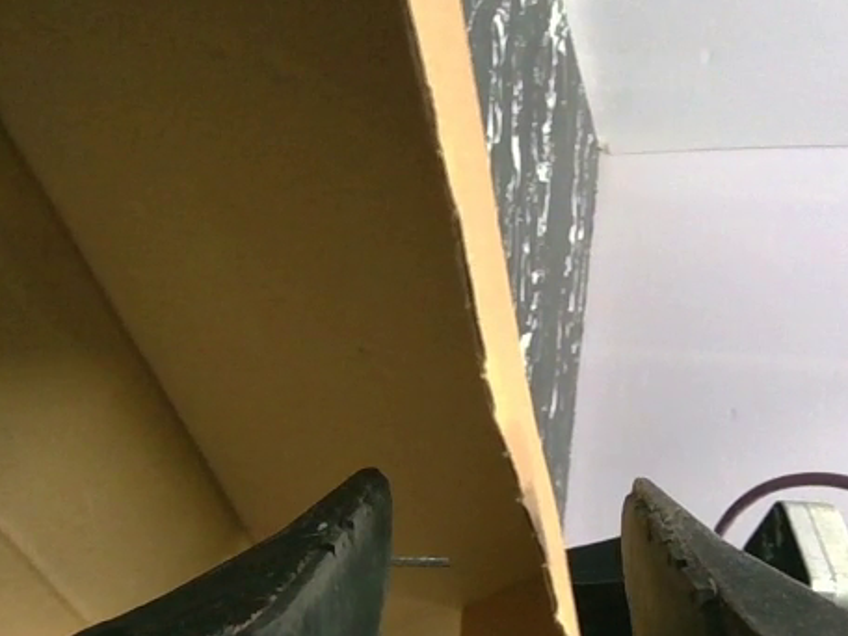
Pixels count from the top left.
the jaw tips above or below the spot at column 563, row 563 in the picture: above
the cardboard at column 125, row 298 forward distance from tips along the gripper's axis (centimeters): 3.7
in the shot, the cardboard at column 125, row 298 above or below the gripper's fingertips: above
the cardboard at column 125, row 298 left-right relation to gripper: left
